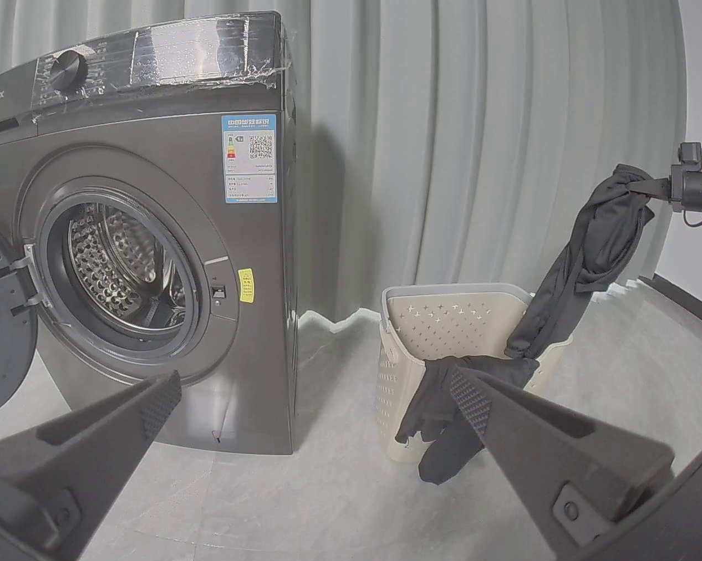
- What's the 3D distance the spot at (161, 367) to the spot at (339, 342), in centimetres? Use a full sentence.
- The spot at (161, 367) and the spot at (339, 342) are 67.3 centimetres apart.
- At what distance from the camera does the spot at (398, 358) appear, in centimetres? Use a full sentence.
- Looking through the camera, the spot at (398, 358) is about 54.7 centimetres away.
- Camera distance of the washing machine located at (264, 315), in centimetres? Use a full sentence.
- From the viewpoint of this photo, the washing machine located at (264, 315) is 43.3 centimetres away.
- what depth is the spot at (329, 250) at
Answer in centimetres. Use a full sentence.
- Seen from the camera, the spot at (329, 250) lies at a depth of 100.2 centimetres.
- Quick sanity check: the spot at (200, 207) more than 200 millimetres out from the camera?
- yes
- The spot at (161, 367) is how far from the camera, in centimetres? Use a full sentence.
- Seen from the camera, the spot at (161, 367) lies at a depth of 47.1 centimetres.
